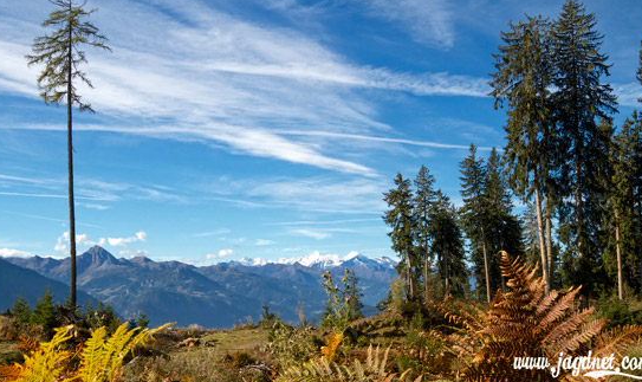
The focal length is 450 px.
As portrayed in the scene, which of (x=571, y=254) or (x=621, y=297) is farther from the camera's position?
(x=571, y=254)

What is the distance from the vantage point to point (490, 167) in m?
45.0

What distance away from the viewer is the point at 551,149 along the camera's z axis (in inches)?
942

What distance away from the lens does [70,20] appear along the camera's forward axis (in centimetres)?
2338

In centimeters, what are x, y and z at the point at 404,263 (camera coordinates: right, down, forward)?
(869, 745, 4661)

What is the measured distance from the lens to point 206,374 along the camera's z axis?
828 centimetres

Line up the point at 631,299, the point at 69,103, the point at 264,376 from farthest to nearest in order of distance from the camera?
the point at 631,299, the point at 69,103, the point at 264,376

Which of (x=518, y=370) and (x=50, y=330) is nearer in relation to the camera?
(x=518, y=370)

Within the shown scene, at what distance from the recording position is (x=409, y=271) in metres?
46.4

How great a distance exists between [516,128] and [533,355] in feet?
80.5

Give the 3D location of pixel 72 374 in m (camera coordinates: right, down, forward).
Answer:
(-1.28, 0.94, 2.34)

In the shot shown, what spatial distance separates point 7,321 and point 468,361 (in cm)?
1734

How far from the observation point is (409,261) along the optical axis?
45819 millimetres

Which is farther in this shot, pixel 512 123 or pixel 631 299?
pixel 631 299

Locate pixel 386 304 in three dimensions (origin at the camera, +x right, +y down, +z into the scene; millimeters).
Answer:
(4943, 8610, 34270)

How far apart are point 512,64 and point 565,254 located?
19.4m

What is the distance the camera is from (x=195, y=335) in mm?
22199

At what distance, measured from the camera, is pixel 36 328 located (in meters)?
13.6

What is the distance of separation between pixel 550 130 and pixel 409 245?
23.0 metres

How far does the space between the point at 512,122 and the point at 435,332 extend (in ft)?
80.1

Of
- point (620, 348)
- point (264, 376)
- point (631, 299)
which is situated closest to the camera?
point (620, 348)

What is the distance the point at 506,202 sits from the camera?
45.4 m

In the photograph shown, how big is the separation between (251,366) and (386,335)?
412 inches
